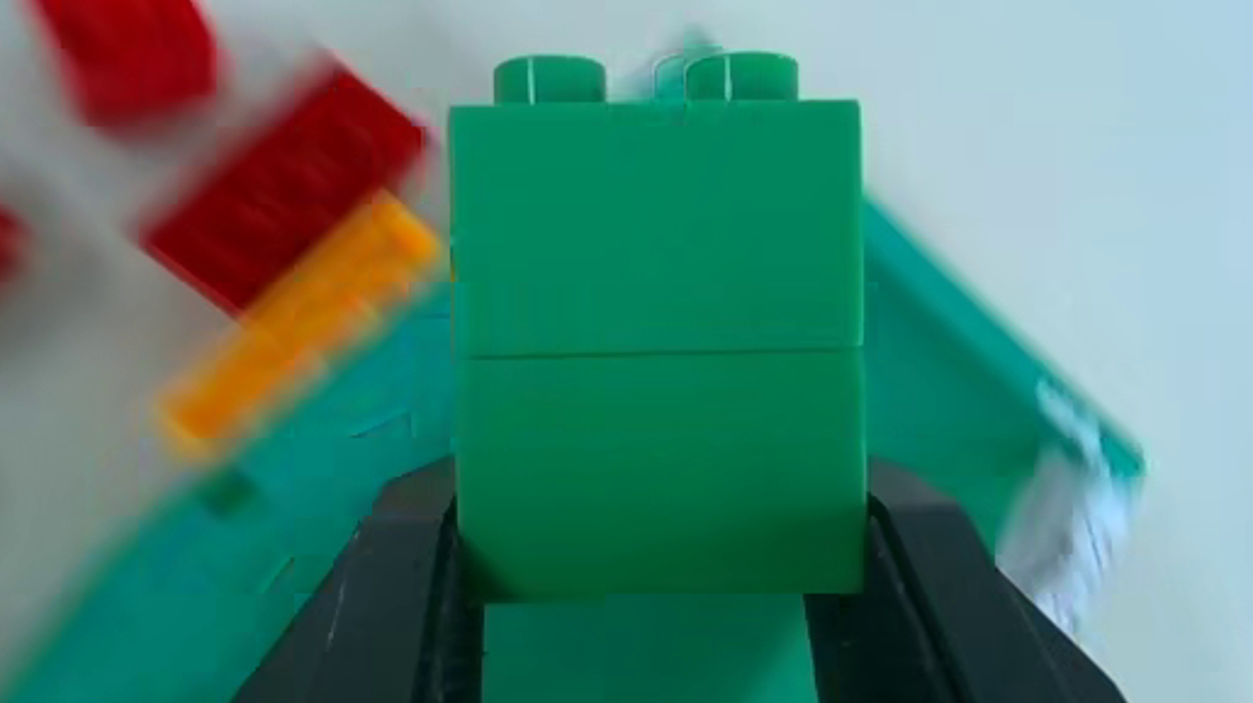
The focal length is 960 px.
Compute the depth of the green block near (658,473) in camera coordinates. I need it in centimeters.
7.6 cm

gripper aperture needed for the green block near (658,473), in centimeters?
1.9 cm

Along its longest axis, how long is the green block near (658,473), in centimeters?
3.2 cm

